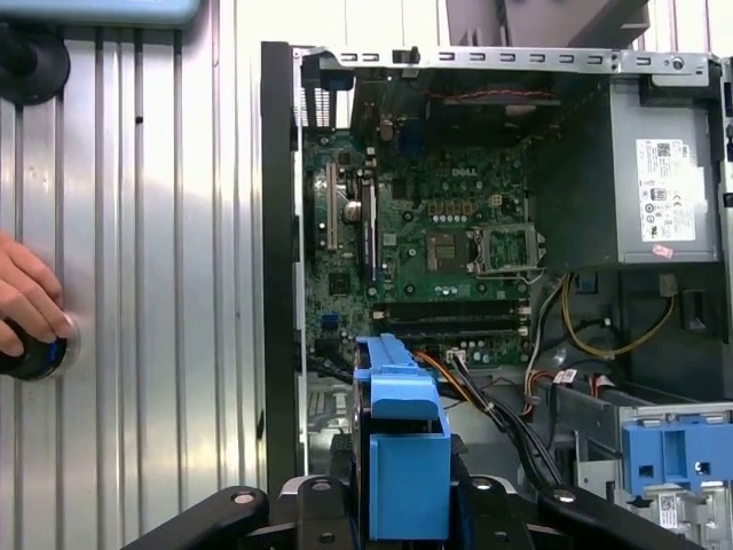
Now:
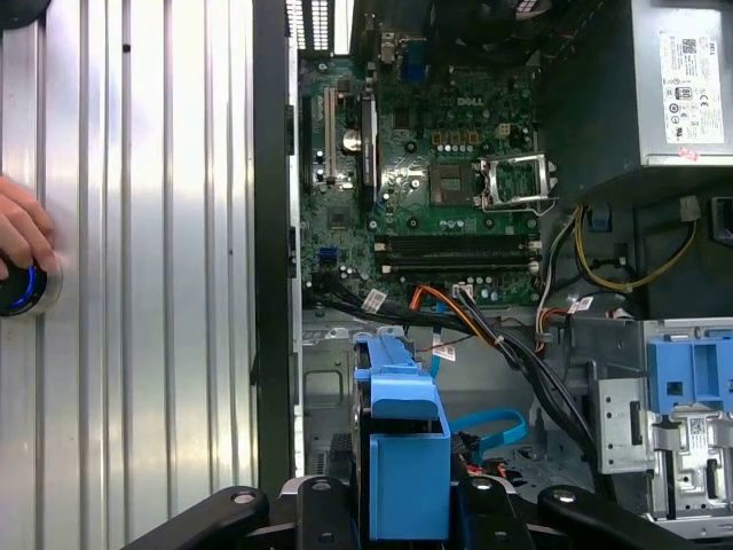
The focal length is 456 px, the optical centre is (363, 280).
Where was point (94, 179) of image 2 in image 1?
[109, 245]
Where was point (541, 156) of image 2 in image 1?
[531, 227]
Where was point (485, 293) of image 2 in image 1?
[477, 356]
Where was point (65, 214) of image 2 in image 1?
[82, 279]
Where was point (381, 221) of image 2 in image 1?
[380, 288]
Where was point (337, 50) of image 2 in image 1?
[338, 125]
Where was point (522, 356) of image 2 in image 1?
[510, 422]
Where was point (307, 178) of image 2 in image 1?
[310, 247]
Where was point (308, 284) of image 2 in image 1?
[311, 350]
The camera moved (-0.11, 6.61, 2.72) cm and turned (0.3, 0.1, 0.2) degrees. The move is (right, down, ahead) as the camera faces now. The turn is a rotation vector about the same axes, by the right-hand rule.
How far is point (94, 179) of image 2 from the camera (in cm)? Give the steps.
In image 1: (109, 245)
Lens distortion: small
With the camera's turn undone = (109, 245) rotated by (-0.3, -0.1, -0.2) degrees = (108, 248)
Parallax in y = 248 − 179 = 69 px
Pixels from centre = 248 − 280 = -32 px
Depth = (focal length × move down − pixels from centre × move ahead) ÷ parallax = (456 × 6.61 − (-32) × 2.72) ÷ 69 = (3014.16 − (-87.04)) ÷ 69 = 3101.2 ÷ 69 = 44.9 cm
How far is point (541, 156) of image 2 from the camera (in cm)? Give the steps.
In image 1: (531, 227)
Lens distortion: small
With the camera's turn undone = (531, 227) rotated by (-0.3, -0.1, -0.2) degrees = (530, 229)
Parallax in y = 229 − 156 = 73 px
Pixels from centre = 229 − 280 = -51 px
Depth = (focal length × move down − pixels from centre × move ahead) ÷ parallax = (456 × 6.61 − (-51) × 2.72) ÷ 73 = (3014.16 − (-138.72)) ÷ 73 = 3152.88 ÷ 73 = 43.2 cm
